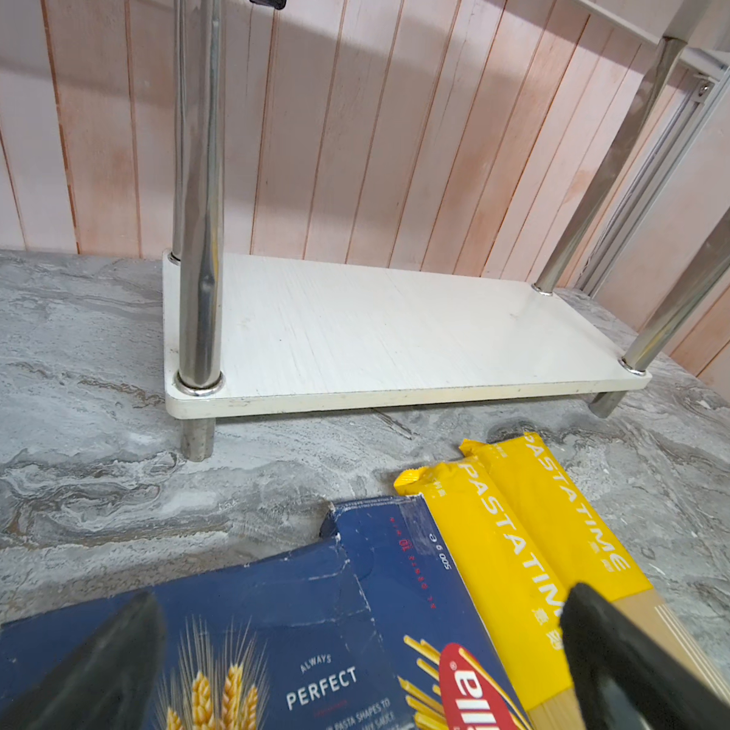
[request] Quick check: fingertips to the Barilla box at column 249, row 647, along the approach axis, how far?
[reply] 3.3 centimetres
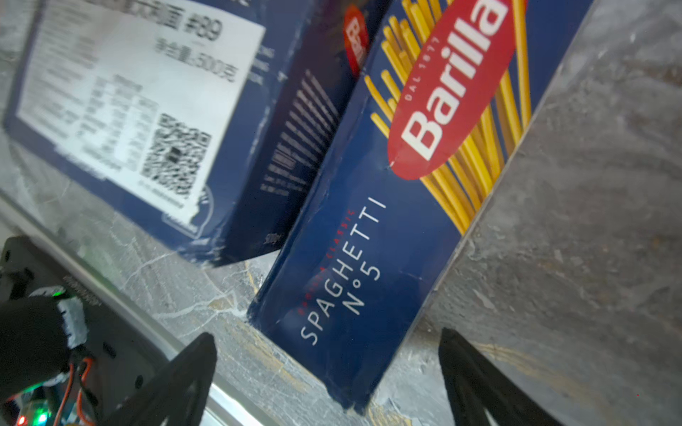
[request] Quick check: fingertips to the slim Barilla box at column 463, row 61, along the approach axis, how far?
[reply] 4.1 centimetres
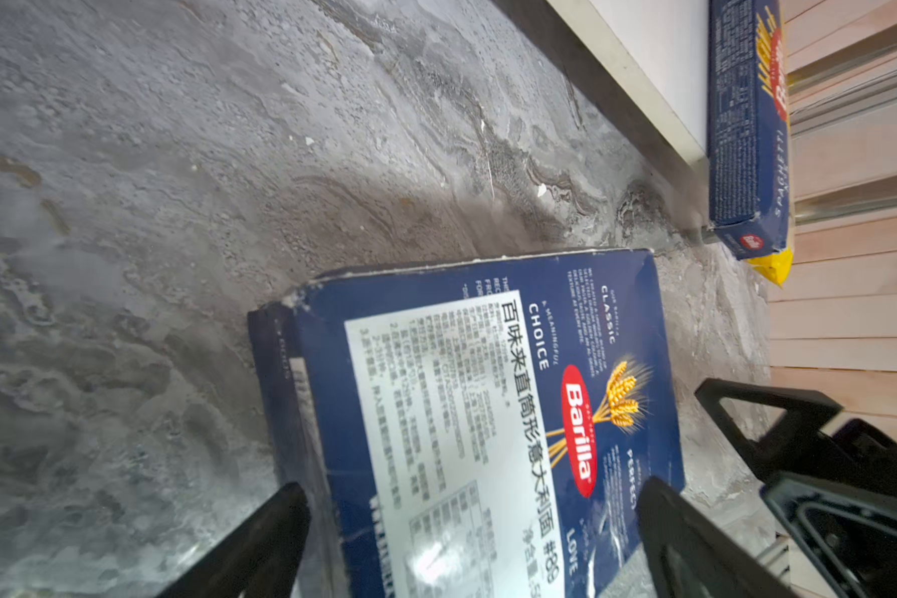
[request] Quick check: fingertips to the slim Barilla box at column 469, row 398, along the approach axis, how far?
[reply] 2.1 centimetres
